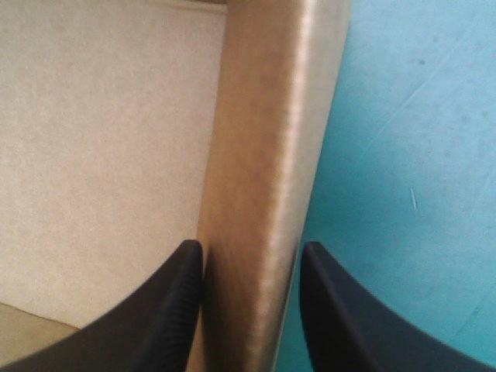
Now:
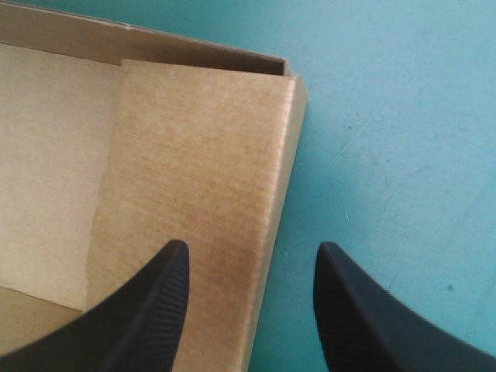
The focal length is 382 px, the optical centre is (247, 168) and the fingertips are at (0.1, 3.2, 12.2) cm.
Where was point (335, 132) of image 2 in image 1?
[397, 70]
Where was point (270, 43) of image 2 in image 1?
out of view
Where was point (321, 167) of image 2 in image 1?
[374, 126]
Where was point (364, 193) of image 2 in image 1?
[443, 166]
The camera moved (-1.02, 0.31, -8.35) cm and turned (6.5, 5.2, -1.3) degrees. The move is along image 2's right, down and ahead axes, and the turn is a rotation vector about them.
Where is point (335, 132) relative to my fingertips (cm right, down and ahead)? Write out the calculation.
Match in image 1: (397, 70)
Lens distortion: small
With the camera's turn undone = (397, 70) rotated by (-6.5, -5.2, 1.3) degrees = (357, 120)
Shift in x = 357 − 335 = 22 px
Pixels from centre = 357 − 247 = 110 px
Depth = (focal length × move right − pixels from centre × move ahead) ÷ shift = (382 × (-1.02) − 110 × (-8.35)) ÷ 22 = (-389.64 − (-918.5)) ÷ 22 = 528.86 ÷ 22 = 24.0 cm
Right of the camera = (x − centre x) × depth ÷ focal length = (335 − 247) × 24.0 ÷ 382 = 5.5 cm
Down from the camera = (y − centre y) × depth ÷ focal length = (132 − 168) × 24.0 ÷ 382 = -2.3 cm
Offset = (right, down, depth) − fingertips = (5.5, -2.3, 24.0) − (0.1, 3.2, 12.2) = (5.4, -5.5, 11.8) cm
Would closing now pinch that exact spot? no
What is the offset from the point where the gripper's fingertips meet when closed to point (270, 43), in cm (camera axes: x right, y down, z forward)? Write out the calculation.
Match in image 1: out of view, so can't triangulate
Depth by eye ≈ 25.4 cm
Right of the camera = (x − centre x) × depth ÷ focal length = (270 − 247) × 25.4 ÷ 382 = 1.5 cm
Down from the camera = (y − centre y) × depth ÷ focal length = (43 − 168) × 25.4 ÷ 382 = -8.3 cm
Offset = (right, down, depth) − fingertips = (1.5, -8.3, 25.4) − (0.1, 3.2, 12.2) = (1.4, -11.5, 13.2) cm
Would closing now pinch that exact spot? no
